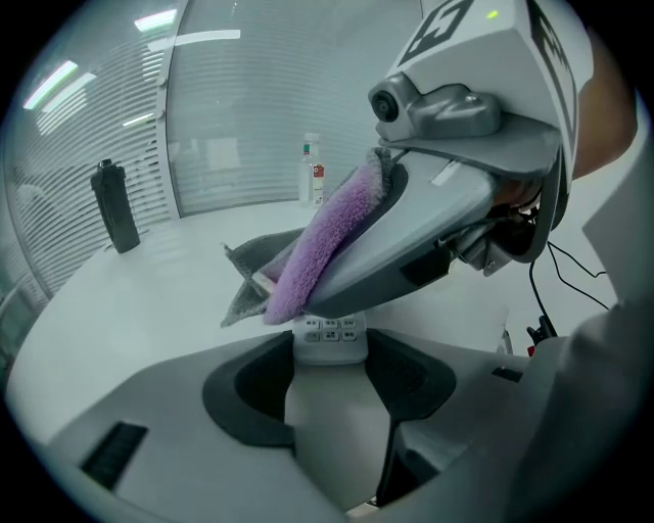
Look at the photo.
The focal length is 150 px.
What's the camera depth reading for point (211, 247)? A rough figure will do. Somewhere near 0.21 m.
how far is point (191, 263) from the remote control at (330, 335) in real life
A rough figure will do. About 0.22 m.
camera to point (263, 138) longer than camera to the remote control at (330, 335)? Yes or no? yes
